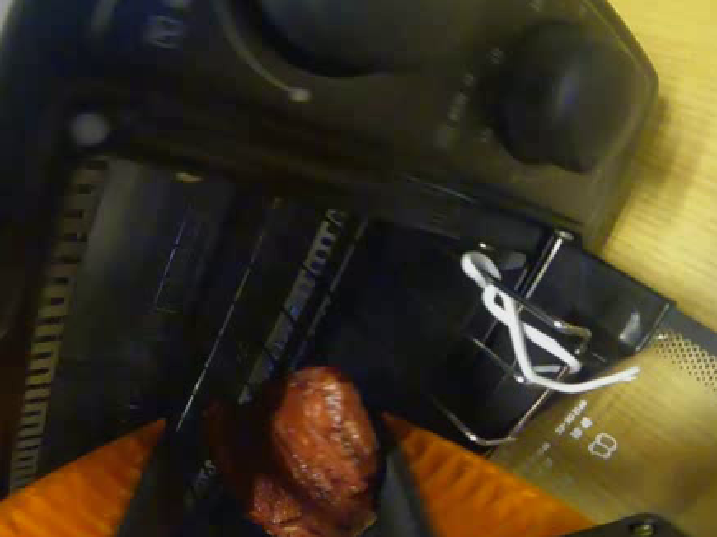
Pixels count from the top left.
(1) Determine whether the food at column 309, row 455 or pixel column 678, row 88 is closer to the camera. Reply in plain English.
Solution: In this photo, of the food at column 309, row 455 and pixel column 678, row 88, the one closer to the camera is the food at column 309, row 455.
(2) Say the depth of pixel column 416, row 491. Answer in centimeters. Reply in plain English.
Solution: Pixel column 416, row 491 lies at roughly 10.8 cm from the camera.
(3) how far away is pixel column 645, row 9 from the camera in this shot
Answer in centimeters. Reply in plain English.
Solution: From the lens, pixel column 645, row 9 is about 15.6 cm away.
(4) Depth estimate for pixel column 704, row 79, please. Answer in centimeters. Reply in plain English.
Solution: Along the camera's viewing axis, pixel column 704, row 79 is 14.3 cm out.
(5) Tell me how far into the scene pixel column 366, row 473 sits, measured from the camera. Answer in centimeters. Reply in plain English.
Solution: The z-distance from the camera to pixel column 366, row 473 is 12.2 cm.
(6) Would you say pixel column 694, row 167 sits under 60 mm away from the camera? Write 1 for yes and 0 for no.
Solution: 0
